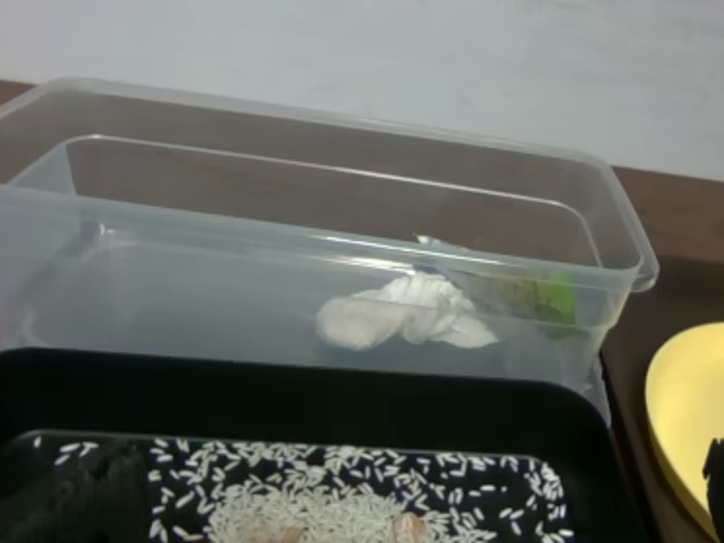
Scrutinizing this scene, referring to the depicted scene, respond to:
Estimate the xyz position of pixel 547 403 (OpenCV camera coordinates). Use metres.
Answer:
(0.083, 0.059, 0.277)

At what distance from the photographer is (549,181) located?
355 millimetres

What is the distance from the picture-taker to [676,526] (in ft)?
0.879

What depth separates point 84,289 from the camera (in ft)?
0.943

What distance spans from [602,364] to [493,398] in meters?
0.100

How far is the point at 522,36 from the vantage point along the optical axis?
0.529 m

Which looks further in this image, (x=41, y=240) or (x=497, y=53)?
(x=497, y=53)

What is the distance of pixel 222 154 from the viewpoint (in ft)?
1.236

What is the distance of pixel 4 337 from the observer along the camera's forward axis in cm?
31.4

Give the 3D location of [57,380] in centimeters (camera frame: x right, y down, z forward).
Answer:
(-12.5, 4.5, 27.6)

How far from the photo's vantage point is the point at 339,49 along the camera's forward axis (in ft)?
1.827

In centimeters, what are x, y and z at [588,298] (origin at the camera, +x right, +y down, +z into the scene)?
(9.6, 1.1, 25.9)

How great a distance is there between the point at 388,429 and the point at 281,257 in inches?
3.61

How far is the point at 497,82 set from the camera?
55.4cm

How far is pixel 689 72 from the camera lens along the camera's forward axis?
0.527 meters

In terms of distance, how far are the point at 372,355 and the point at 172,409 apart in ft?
0.291

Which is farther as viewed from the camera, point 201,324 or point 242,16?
point 242,16

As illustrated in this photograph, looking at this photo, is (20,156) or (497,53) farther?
(497,53)

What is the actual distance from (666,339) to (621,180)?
9.15 inches

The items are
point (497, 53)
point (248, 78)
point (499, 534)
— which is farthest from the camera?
point (248, 78)

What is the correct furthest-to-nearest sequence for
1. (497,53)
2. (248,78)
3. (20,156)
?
(248,78)
(497,53)
(20,156)

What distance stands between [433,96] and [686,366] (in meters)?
0.336

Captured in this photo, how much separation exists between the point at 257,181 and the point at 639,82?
365 millimetres
